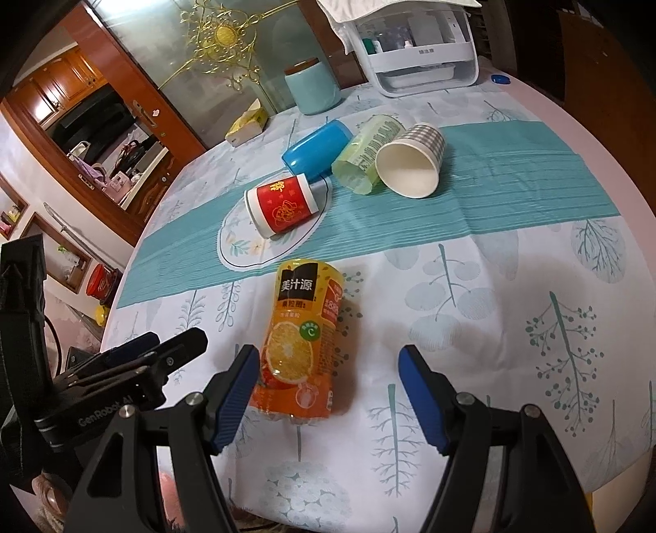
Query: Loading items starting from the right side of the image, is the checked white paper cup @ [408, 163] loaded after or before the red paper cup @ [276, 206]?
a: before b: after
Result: a: before
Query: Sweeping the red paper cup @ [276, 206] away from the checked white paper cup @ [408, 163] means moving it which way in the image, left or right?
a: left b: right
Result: a: left
